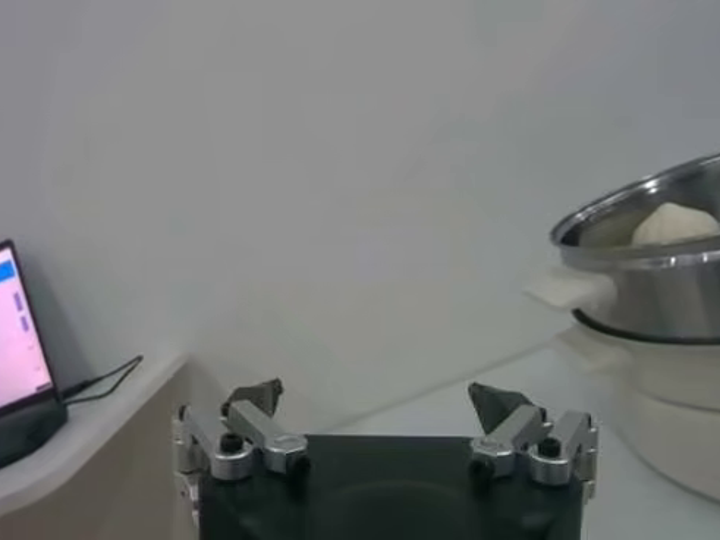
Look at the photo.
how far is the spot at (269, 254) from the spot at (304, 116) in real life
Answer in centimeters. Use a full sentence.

The estimated distance from the spot at (269, 254) to the spot at (304, 116) is 20.4 cm.

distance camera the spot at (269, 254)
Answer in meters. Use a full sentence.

Relative to the camera, the spot at (269, 254) sits at a depth of 0.715 m.

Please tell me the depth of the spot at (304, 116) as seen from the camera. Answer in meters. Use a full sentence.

The spot at (304, 116) is at a depth of 0.680 m.

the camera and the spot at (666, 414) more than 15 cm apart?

yes

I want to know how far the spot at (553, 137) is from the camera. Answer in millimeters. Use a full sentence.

The spot at (553, 137) lies at roughly 680 mm from the camera.

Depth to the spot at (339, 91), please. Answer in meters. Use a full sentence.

Along the camera's viewing axis, the spot at (339, 91) is 0.674 m out.

